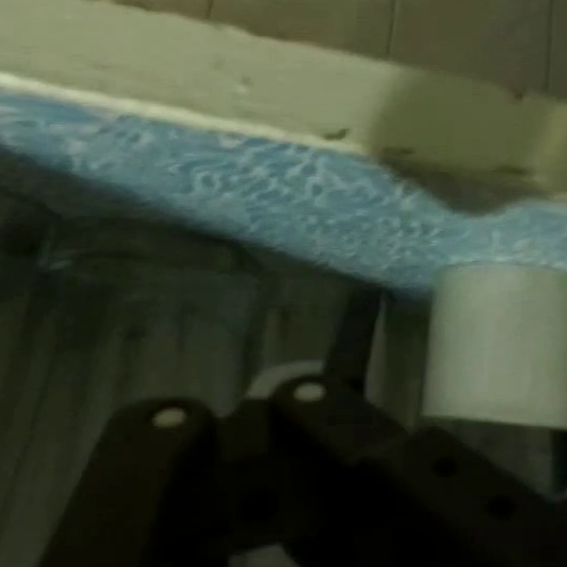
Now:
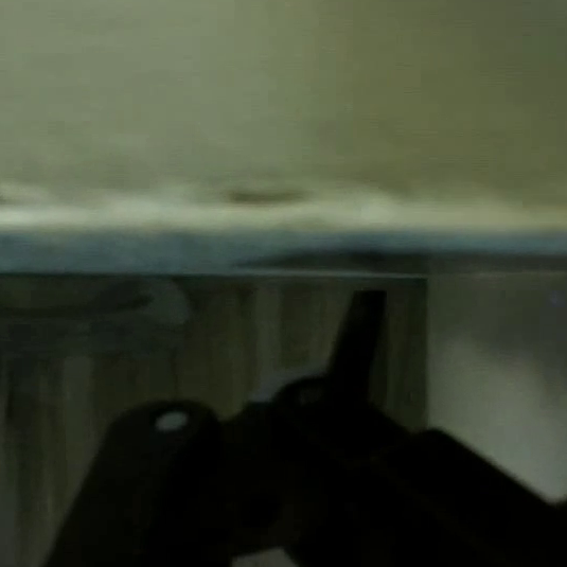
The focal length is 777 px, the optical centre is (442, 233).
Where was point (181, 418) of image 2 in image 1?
on the gripper
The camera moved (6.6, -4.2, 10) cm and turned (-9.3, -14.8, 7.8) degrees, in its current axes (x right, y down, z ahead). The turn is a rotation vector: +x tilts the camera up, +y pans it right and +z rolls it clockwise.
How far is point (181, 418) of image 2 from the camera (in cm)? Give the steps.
Same point in image 1: it moves with the camera, so can't triangulate
Depth ≈ 10.7 cm
